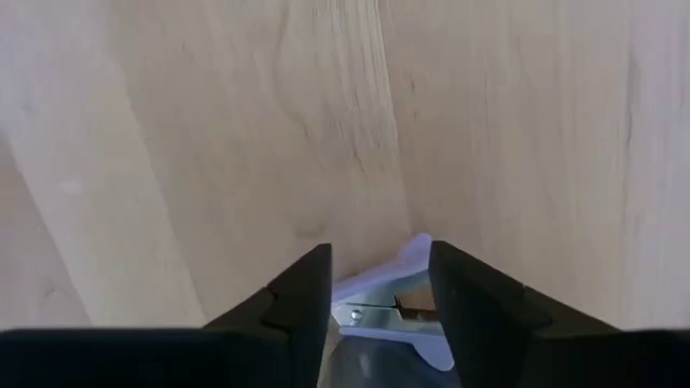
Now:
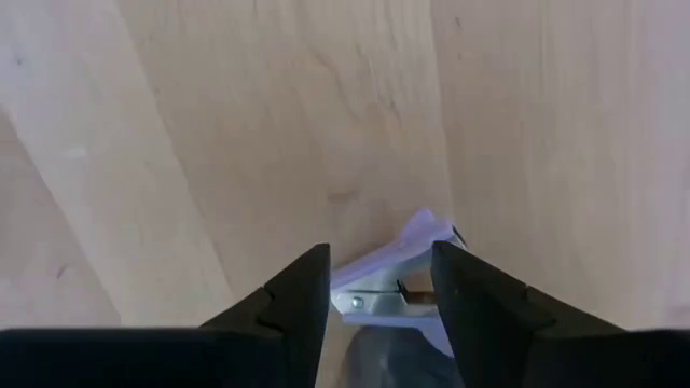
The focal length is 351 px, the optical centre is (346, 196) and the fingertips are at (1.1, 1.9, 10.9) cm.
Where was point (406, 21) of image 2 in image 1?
[368, 84]
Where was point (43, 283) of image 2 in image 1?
[30, 303]
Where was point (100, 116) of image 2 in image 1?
[94, 156]
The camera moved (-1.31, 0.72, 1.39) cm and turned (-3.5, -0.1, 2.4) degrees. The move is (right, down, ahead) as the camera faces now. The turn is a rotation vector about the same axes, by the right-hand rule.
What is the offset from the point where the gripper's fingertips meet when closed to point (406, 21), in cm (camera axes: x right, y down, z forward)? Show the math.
Match in image 1: (368, 84)
Lens distortion: small
With the camera's turn undone = (368, 84) rotated by (3.5, 0.1, -2.4) degrees = (364, 59)
Parallax in x = 364 − 406 = -42 px
Pixels from centre = 364 − 346 = 18 px
Depth = (focal length × move right − pixels from centre × move ahead) / parallax = (351 × (-1.31) − 18 × 1.39) / (-42) = (-459.81 − 25.02) / (-42) = -484.83 / (-42) = 11.5 cm
Right of the camera = (x − centre x) × depth / focal length = (406 − 346) × 11.5 / 351 = 2.0 cm
Down from the camera = (y − centre y) × depth / focal length = (21 − 196) × 11.5 / 351 = -5.7 cm
Offset = (right, down, depth) − fingertips = (2.0, -5.7, 11.5) − (1.1, 1.9, 10.9) = (0.9, -7.6, 0.6) cm
Is that point where the fingertips would close? no
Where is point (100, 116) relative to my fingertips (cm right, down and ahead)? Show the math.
Match in image 1: (94, 156)
Lens distortion: small
With the camera's turn undone = (94, 156) rotated by (3.5, 0.1, -2.4) degrees = (91, 145)
Parallax in y = 145 − 116 = 29 px
Pixels from centre = 145 − 196 = -51 px
Depth = (focal length × move down − pixels from centre × move ahead) / parallax = (351 × 0.72 − (-51) × 1.39) / 29 = (252.72 − (-70.89)) / 29 = 323.61 / 29 = 11.2 cm
Right of the camera ≈ -8.0 cm
Down from the camera ≈ -2.6 cm
Offset = (right, down, depth) − fingertips = (-8.0, -2.6, 11.2) − (1.1, 1.9, 10.9) = (-9.1, -4.5, 0.3) cm
Is that point where the fingertips would close? no
